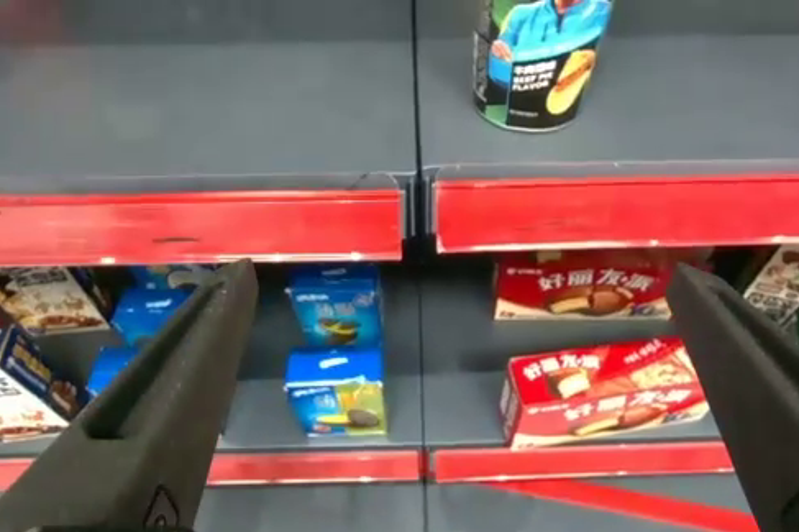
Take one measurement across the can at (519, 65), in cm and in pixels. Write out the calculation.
Physical size ≈ 6.5 cm
Edge pixels: (474, 65), (593, 65)
Size in the image = 593 - 474 = 119 px
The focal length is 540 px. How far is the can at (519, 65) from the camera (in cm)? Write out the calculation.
Depth = focal length · physical size / size in the image = 540 · 6.5 / 119 = 29.5 cm
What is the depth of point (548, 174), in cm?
29.8
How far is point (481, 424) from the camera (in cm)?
66.9
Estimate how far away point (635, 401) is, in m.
0.58
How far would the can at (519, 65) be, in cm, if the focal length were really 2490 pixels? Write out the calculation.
Depth = focal length · physical size / size in the image = 2490 · 6.5 / 119 = 136.0 cm
